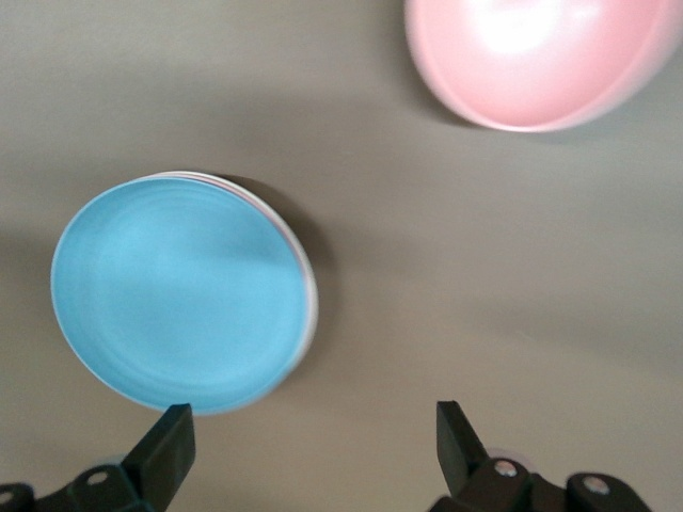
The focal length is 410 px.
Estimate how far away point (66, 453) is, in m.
0.464
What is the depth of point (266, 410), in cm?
40.3
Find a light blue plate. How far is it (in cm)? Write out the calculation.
Location: (186, 301)
Edges: (52, 291), (315, 298)
Size in the image = √((315 - 52)² + (298 - 291)²) = 263 px
Physical size ≈ 21.4 cm
Depth = focal length × physical size / size in the image = 410 × 21.4 / 263 = 33.4 cm
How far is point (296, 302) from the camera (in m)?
0.332
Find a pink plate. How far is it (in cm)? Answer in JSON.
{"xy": [513, 64], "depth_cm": 26.1}
